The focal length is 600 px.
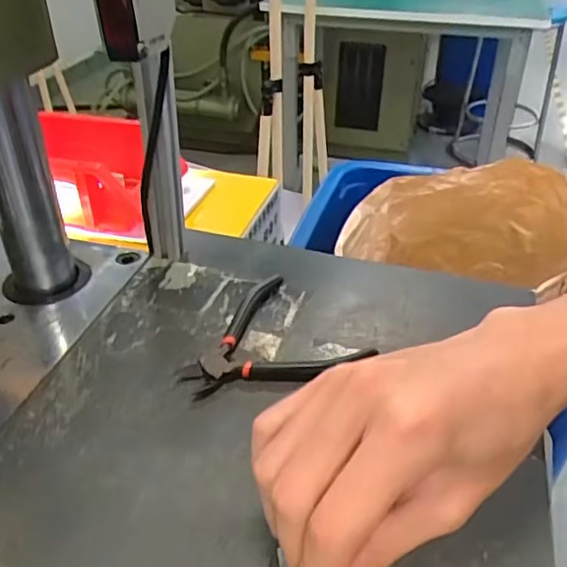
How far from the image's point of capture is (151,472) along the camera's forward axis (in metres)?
0.314

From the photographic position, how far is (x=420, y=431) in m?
0.203

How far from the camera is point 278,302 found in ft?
1.439

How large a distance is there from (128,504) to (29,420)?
88mm

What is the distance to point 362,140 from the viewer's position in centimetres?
272.9

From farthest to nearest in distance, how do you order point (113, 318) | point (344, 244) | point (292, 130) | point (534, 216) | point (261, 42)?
1. point (261, 42)
2. point (292, 130)
3. point (534, 216)
4. point (344, 244)
5. point (113, 318)

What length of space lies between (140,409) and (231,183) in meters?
0.405

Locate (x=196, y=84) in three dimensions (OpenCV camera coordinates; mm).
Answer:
(-371, -850, 2561)

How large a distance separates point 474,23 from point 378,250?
44.18 inches

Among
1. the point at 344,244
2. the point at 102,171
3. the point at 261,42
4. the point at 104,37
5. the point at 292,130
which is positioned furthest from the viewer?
the point at 261,42

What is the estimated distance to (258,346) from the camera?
1.310 feet

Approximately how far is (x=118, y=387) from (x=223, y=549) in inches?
5.02

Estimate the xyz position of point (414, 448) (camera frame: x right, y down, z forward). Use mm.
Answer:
(44, 56, 202)

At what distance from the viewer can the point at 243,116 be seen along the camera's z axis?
2.507 m

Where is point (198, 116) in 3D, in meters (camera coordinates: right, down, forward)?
(-0.369, -0.723, 2.602)

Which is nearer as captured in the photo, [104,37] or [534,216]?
[104,37]

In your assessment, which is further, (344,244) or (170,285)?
(344,244)

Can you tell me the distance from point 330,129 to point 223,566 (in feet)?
8.052

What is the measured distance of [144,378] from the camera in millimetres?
373

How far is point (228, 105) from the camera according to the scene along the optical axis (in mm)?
2617

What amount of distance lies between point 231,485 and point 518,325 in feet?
0.541

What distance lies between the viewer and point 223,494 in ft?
1.007
